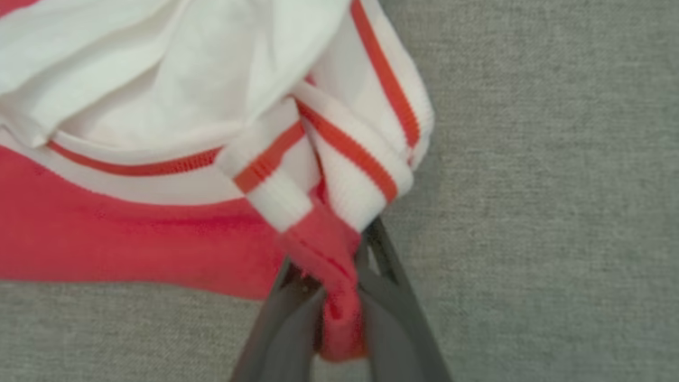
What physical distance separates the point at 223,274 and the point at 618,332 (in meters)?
0.101

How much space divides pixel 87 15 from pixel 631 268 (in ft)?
0.485

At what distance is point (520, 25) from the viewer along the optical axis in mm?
129

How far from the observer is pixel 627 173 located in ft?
0.385

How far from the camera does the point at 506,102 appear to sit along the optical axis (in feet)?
0.408

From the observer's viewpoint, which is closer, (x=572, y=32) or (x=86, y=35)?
(x=86, y=35)

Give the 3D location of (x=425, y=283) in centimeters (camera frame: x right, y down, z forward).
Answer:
(2.2, 2.4, 11.7)

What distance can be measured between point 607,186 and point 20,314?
0.551 ft

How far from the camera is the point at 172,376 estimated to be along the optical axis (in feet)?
0.392

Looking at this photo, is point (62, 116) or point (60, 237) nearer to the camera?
point (62, 116)

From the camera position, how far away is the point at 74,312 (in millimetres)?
125

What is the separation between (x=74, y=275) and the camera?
4.93 inches

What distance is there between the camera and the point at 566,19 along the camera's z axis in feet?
0.420

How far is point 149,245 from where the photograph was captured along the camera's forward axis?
4.82 inches

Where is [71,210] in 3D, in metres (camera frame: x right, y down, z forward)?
(-0.078, 0.006, 0.127)

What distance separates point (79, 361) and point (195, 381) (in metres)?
0.035

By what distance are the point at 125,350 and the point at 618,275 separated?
131 millimetres

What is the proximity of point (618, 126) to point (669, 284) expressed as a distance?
0.042m

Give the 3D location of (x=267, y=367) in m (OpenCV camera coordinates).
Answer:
(-0.011, 0.026, 0.067)

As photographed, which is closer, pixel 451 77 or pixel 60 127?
pixel 60 127

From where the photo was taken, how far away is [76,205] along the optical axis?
0.414ft
